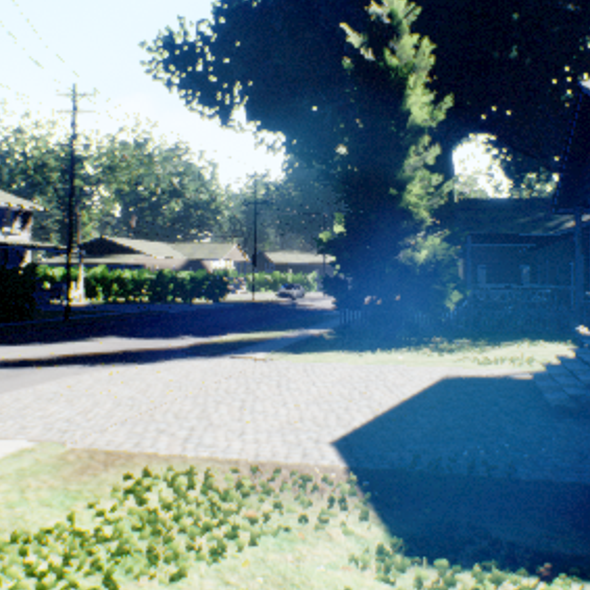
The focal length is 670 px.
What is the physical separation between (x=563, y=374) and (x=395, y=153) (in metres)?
12.6

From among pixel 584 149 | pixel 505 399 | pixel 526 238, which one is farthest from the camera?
pixel 526 238

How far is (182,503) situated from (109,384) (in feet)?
25.9

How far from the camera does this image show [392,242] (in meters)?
25.1

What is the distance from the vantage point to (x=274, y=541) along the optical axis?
21.4 ft

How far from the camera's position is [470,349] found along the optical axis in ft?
74.1

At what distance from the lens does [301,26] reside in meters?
45.9

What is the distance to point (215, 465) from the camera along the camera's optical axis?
9.01m

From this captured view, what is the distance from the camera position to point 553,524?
689cm

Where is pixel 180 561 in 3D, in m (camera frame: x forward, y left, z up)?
(5.92, 0.95, -2.21)

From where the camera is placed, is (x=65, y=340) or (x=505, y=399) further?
(x=65, y=340)

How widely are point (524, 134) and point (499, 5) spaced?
998cm

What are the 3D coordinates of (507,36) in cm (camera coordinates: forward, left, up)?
(3823, -1284, 1563)

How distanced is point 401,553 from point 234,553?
149 cm

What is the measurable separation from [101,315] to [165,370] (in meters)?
22.7

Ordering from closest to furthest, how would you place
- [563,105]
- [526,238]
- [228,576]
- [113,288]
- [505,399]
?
1. [228,576]
2. [505,399]
3. [526,238]
4. [563,105]
5. [113,288]

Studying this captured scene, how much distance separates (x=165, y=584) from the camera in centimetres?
565

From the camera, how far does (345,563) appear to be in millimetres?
6041

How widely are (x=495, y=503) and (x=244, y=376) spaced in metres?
9.73

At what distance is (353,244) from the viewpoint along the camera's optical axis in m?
26.5

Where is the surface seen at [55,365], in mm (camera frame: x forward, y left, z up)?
(18259, 6300, -1780)

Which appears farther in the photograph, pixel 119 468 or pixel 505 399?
pixel 505 399

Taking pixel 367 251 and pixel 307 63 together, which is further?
pixel 307 63
